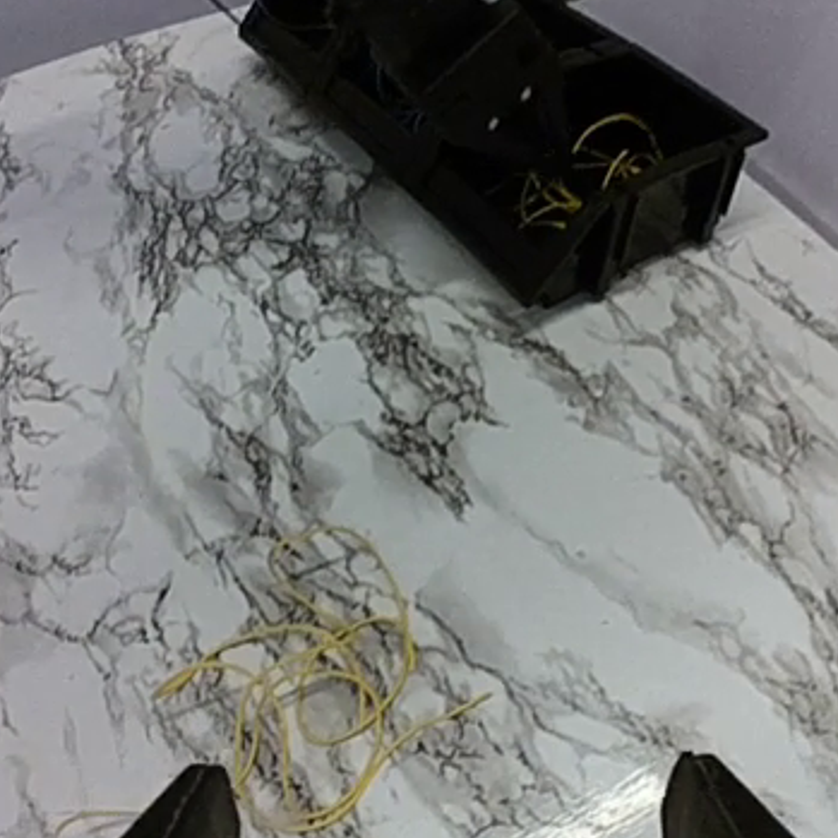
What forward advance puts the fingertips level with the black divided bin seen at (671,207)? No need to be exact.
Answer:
The black divided bin seen at (671,207): 0.39 metres.
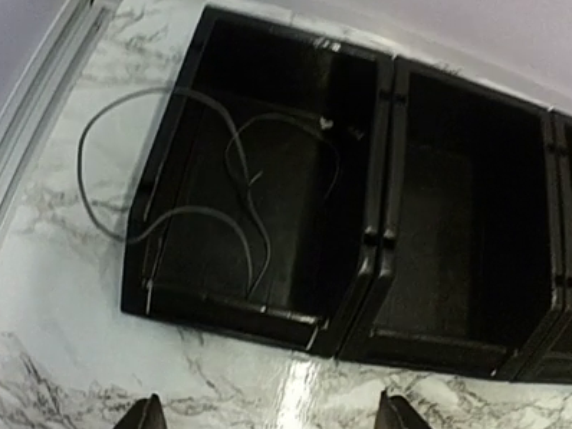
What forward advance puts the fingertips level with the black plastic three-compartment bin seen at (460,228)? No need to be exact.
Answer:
The black plastic three-compartment bin seen at (460,228): 0.22 metres.
